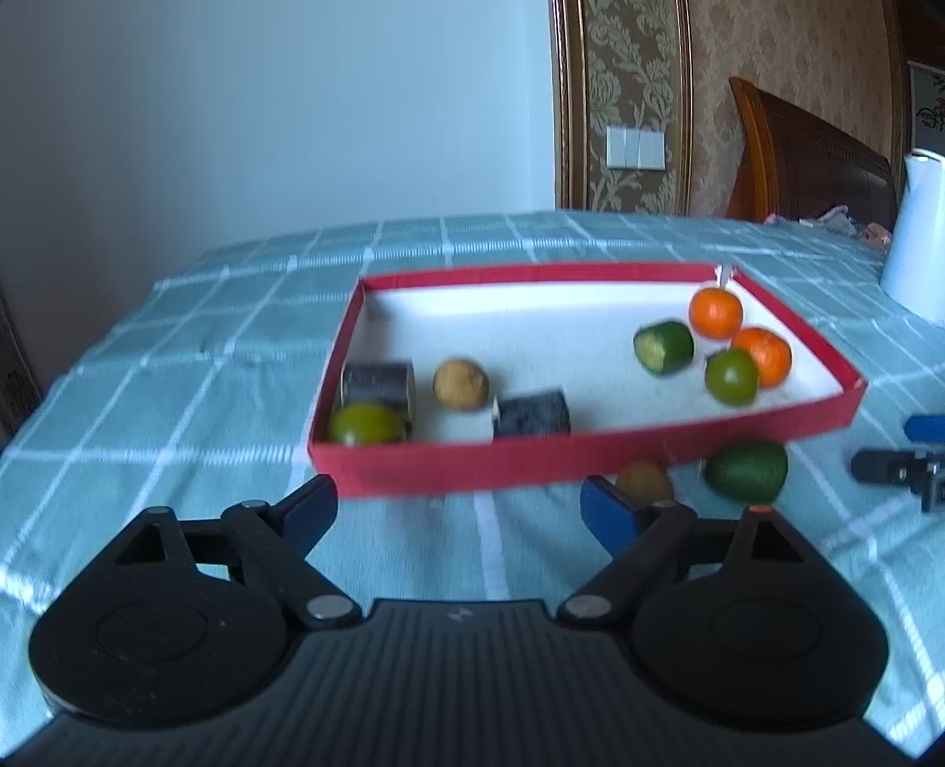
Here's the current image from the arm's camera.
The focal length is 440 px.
Question: If the green round fruit at (730, 371) and the brown round fruit at (460, 384) are sorted by x with reverse=True, which ends up last, the green round fruit at (730, 371) or the brown round fruit at (460, 384)?
Answer: the brown round fruit

Question: In a mirrored copy of this image, which would be further left, the brown round fruit at (460, 384) or the green round fruit at (730, 371)?
Answer: the green round fruit

